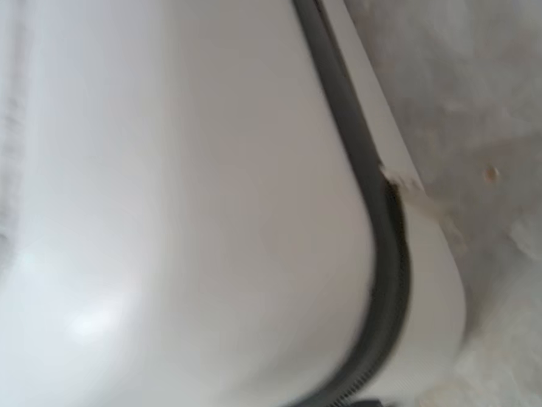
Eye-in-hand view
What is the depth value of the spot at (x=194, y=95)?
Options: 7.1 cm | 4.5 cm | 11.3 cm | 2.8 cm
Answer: 11.3 cm
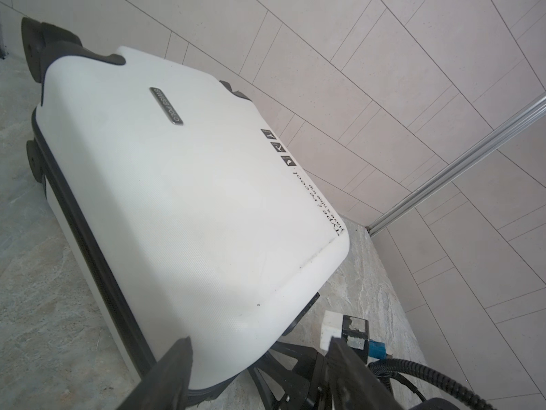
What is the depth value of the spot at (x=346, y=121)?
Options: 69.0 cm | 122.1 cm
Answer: 69.0 cm
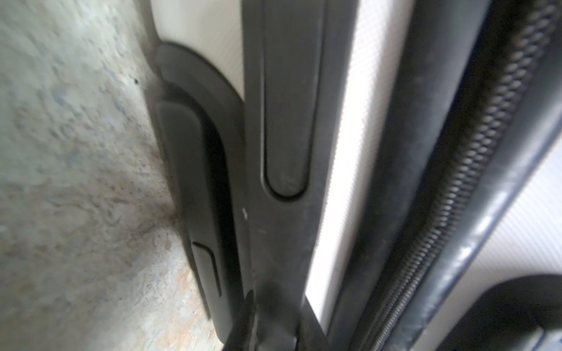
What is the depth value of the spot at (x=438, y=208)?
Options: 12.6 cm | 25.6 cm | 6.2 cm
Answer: 6.2 cm
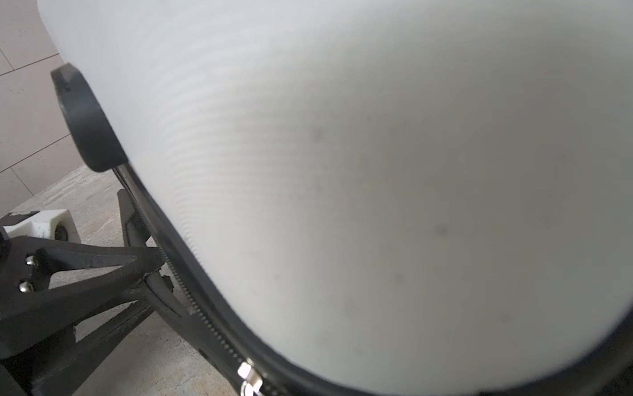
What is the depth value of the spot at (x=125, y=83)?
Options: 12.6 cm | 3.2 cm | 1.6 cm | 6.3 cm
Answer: 6.3 cm
